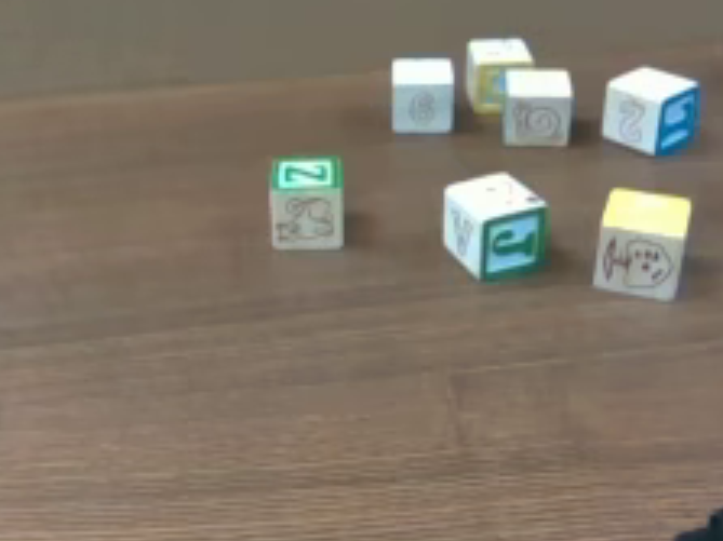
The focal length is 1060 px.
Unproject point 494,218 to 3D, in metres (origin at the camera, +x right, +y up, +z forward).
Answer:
(0.050, 0.021, 0.428)

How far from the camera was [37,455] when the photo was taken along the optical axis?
1.165ft

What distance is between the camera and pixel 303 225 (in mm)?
456

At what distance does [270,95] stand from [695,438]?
0.319 m

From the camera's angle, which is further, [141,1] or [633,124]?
[141,1]

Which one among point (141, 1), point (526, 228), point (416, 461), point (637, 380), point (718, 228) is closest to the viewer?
point (416, 461)

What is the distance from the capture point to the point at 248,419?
0.371m

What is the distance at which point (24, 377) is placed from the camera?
15.30 inches

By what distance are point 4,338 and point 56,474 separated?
86 mm

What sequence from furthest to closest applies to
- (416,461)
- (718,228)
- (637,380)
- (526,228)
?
(718,228)
(526,228)
(637,380)
(416,461)

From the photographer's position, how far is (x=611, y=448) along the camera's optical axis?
1.187 feet

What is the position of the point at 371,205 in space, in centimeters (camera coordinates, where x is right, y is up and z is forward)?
(0.2, 3.0, 49.2)

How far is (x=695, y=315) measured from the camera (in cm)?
42.2

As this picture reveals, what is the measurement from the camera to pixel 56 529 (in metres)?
0.327

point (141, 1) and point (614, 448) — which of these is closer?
point (614, 448)

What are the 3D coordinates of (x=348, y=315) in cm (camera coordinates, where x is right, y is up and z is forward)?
(-0.7, -1.7, 42.2)

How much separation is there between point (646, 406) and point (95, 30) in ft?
1.226

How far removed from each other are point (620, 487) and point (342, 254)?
159 millimetres

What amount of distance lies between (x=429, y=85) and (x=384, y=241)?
0.355 feet

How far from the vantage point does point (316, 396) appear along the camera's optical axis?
381mm

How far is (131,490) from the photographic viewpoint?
342 millimetres

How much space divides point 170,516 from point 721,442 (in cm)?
17.9
